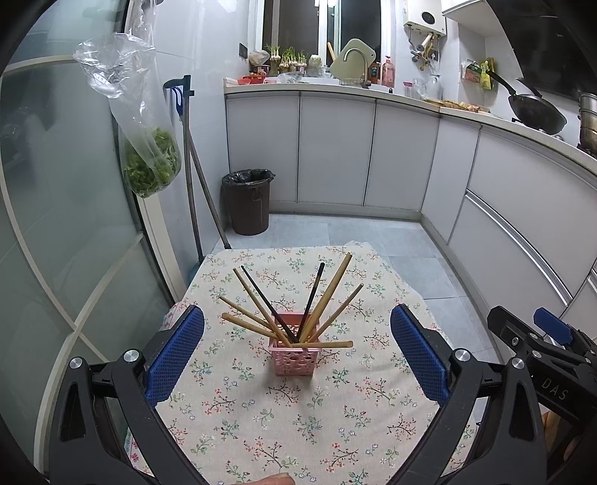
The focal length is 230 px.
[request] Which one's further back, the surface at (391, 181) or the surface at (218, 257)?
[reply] The surface at (391, 181)
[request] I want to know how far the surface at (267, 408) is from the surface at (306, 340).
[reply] Around 142 millimetres
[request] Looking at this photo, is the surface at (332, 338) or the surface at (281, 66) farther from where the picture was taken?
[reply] The surface at (281, 66)
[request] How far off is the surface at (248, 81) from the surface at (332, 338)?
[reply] Around 1321 millimetres
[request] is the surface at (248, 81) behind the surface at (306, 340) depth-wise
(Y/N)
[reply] Y
